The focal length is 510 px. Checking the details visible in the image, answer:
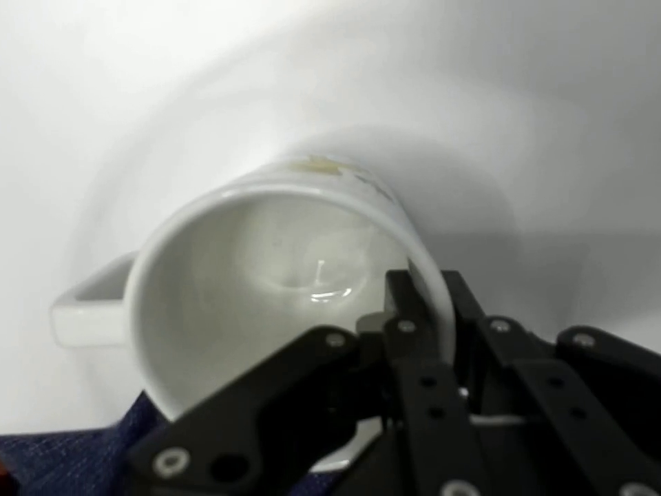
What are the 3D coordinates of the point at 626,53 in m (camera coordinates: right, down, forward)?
(0.116, -0.076, 0.199)

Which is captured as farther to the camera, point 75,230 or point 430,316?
point 75,230

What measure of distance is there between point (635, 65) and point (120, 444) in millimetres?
279

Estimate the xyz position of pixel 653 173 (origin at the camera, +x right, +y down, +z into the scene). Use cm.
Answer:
(13.8, -3.2, 21.7)

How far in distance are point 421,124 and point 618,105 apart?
0.264ft

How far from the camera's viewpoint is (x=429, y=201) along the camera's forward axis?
0.221 metres

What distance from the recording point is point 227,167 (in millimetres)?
214

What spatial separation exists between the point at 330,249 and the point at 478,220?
0.067 metres

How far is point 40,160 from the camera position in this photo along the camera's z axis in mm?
211

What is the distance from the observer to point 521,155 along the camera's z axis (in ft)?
0.701

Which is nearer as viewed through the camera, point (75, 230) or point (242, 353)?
point (242, 353)

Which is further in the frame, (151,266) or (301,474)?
(151,266)

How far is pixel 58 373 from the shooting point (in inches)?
9.71

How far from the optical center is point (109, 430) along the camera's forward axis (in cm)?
25.0

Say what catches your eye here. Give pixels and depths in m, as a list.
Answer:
- handle (89,324): 0.154 m

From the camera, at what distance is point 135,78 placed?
7.90 inches

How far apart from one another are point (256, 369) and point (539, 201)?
0.162m

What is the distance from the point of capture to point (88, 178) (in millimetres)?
214
